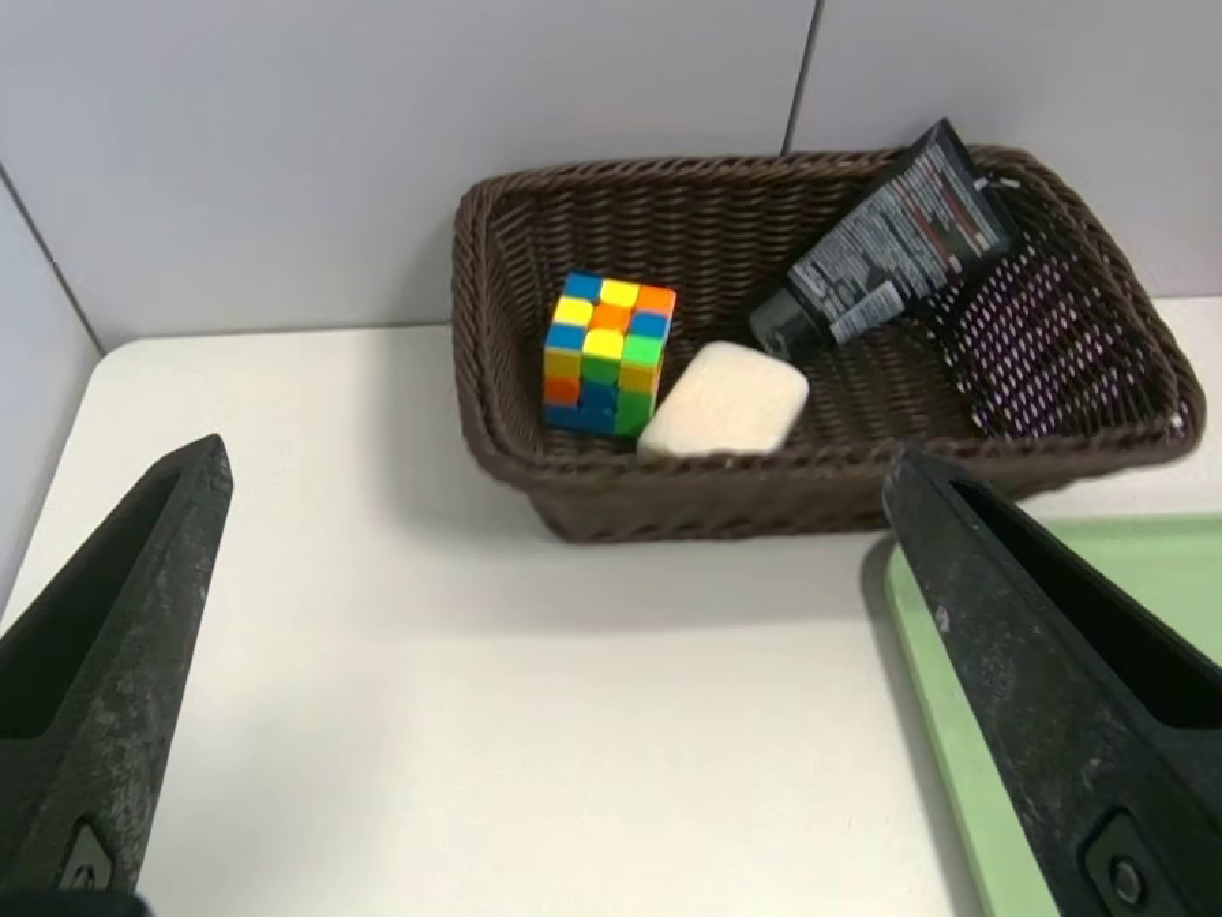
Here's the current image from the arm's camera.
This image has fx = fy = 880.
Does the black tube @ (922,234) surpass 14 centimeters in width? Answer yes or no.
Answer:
no
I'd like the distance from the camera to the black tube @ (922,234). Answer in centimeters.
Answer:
42.9 centimeters
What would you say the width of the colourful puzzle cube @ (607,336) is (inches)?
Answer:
2.2 inches
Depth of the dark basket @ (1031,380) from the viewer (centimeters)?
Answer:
42.2 centimeters
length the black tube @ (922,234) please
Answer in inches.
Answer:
4.9 inches
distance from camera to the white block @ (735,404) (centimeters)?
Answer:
43.4 centimeters
